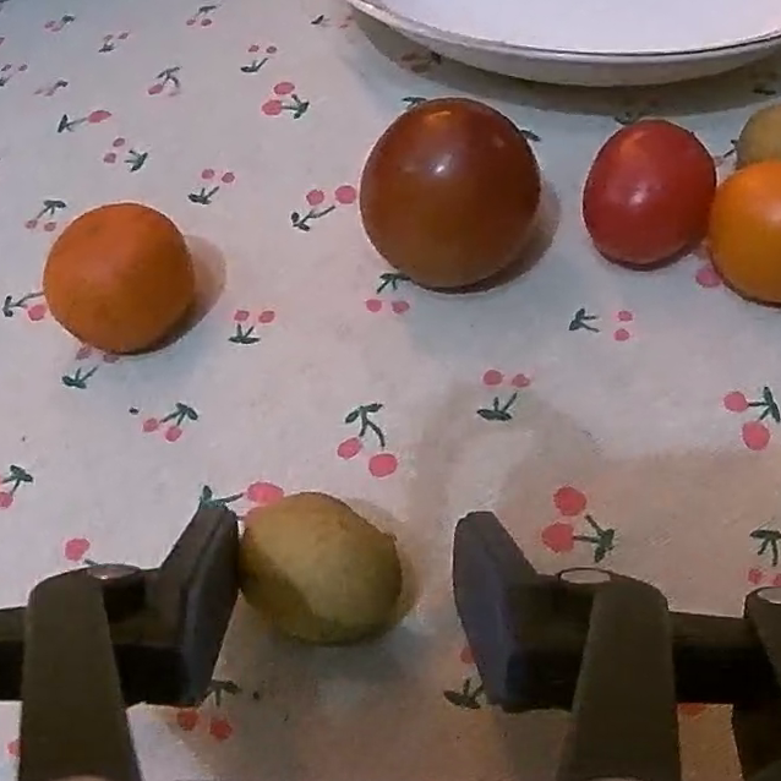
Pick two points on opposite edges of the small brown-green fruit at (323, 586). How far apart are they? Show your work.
Physical size ~ 2.6 cm
Edge pixels: (323, 493), (323, 645)
Size in pixels = 645 - 493 = 152 px
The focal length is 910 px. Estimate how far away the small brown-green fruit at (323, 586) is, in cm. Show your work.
Depth = focal length * physical size / size in pixels = 910 * 2.6 / 152 = 15.6 cm
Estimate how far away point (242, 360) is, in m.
0.207
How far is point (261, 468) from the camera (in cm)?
18.7
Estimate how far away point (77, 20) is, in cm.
32.4
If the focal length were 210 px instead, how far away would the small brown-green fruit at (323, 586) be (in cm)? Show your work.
Depth = focal length * physical size / size in pixels = 210 * 2.6 / 152 = 3.6 cm
